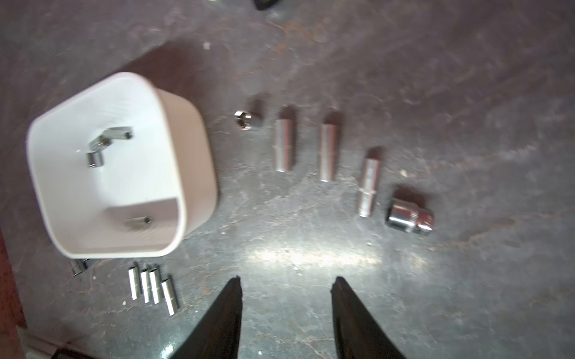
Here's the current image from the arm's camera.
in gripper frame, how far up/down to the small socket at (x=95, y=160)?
1.0 in down
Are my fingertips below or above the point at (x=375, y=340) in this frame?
above
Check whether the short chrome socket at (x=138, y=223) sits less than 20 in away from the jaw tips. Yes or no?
yes
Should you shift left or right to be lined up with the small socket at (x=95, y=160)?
left
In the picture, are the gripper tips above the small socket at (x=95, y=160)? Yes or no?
no
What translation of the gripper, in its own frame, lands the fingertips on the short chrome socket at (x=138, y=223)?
8.1 in left, then 3.7 in down, then 6.4 in forward
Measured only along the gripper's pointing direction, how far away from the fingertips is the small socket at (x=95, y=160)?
about 8.3 in
